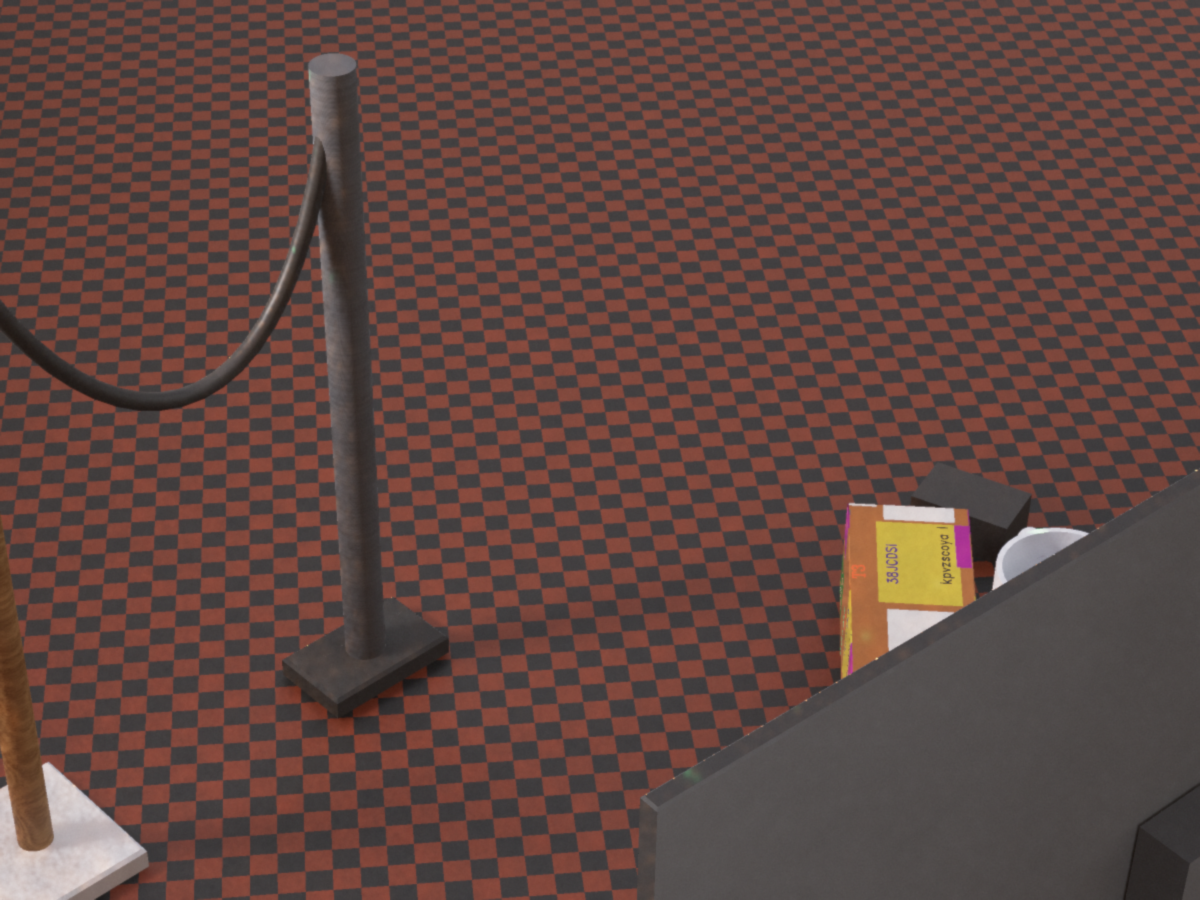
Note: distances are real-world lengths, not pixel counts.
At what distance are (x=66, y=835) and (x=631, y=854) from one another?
29.8 cm

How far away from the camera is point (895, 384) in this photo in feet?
5.587

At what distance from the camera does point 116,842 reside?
1340 millimetres

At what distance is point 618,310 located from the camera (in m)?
1.769

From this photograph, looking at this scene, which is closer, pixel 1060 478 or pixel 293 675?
pixel 293 675

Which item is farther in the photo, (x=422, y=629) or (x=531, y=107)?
(x=531, y=107)

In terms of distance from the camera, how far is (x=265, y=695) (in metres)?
1.453

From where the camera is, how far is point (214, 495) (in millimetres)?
1599

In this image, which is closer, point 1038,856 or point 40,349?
point 1038,856

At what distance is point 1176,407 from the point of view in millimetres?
1686

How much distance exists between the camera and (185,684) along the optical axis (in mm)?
1460

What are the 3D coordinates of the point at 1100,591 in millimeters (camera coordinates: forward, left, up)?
(878, -172, -49)

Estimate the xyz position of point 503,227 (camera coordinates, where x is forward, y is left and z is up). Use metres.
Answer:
(1.853, 0.070, 0.162)

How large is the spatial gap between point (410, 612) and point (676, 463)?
0.755 ft

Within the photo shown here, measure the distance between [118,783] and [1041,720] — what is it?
658 millimetres

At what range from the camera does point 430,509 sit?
159.0cm

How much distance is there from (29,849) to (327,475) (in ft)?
1.197
